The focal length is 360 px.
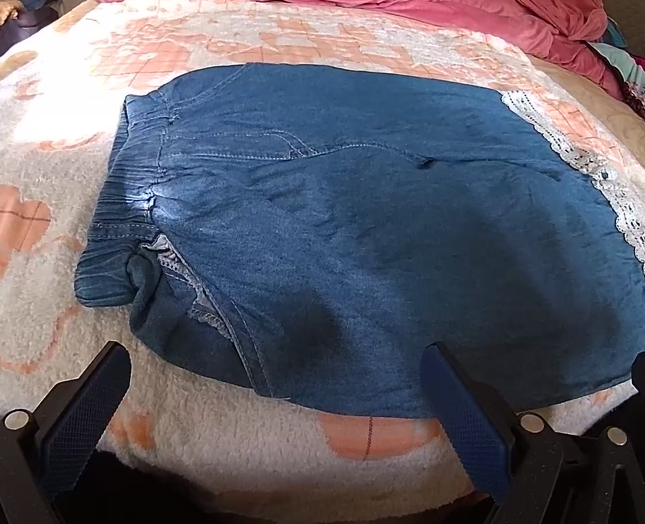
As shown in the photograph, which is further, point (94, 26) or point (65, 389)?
point (94, 26)

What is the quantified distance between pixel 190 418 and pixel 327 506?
8.4cm

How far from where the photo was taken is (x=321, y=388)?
0.165m

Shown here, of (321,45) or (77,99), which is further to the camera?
(321,45)

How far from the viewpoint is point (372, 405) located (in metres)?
0.167

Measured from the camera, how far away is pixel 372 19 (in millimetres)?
627

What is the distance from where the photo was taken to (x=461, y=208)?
0.799ft

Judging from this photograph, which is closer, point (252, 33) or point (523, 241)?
point (523, 241)

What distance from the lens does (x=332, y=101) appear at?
315mm

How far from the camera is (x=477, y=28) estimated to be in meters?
0.692

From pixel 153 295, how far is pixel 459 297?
17.5 centimetres

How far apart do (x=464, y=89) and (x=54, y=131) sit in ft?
1.652

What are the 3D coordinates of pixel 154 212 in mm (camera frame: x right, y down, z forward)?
(-98, -29, 193)

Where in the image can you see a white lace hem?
[631,228]

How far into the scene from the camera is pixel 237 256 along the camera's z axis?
186 mm

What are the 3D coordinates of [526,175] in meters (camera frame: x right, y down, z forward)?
(0.188, -0.075, 0.279)

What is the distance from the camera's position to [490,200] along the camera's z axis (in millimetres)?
252

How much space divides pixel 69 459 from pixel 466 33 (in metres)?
0.912
